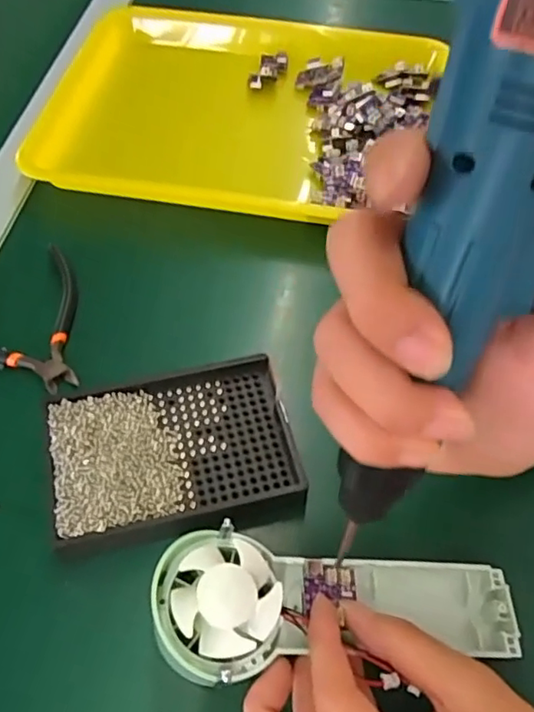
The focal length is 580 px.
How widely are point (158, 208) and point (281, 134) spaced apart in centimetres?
15.8

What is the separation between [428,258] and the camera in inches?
6.16

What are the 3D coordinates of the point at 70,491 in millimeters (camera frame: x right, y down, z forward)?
(-104, 71, 299)

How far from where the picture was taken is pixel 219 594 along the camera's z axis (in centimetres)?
25.0

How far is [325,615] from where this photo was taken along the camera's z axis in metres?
0.258

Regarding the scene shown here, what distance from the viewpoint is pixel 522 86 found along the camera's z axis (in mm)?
125

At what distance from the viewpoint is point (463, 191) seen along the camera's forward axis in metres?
0.143

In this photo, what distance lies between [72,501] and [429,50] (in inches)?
19.85

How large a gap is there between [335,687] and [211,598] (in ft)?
0.200

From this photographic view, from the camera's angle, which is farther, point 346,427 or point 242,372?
point 242,372

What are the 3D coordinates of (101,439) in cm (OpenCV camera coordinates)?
(-9.2, 4.7, 31.7)

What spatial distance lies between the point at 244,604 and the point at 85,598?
32.3 centimetres

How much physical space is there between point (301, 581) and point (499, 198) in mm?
211

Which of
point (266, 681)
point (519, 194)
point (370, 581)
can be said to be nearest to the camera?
point (519, 194)

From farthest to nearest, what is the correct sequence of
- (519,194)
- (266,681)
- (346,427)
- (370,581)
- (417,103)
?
(417,103) → (370,581) → (266,681) → (346,427) → (519,194)

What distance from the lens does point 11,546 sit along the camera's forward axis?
509 mm

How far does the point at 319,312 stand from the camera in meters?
0.397

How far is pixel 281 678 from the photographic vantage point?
251 mm

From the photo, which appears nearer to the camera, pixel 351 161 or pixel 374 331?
pixel 374 331

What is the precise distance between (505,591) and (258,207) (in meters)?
0.293

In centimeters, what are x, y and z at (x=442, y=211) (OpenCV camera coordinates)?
(4.4, -3.6, 14.9)

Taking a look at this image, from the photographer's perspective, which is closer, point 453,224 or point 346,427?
point 453,224

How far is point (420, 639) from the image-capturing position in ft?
0.808
